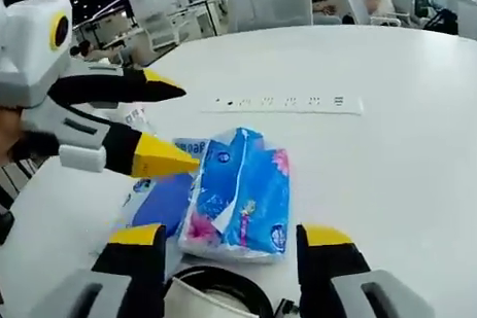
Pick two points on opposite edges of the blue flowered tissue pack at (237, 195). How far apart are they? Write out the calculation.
Actual span ≈ 10.3 cm
Edges: (191, 197), (289, 193)
Span in pixels = √((289 - 191)² + (197 - 193)²) = 98 px
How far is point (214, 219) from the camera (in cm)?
17.6
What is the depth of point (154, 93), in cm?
20.5
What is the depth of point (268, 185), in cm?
21.9
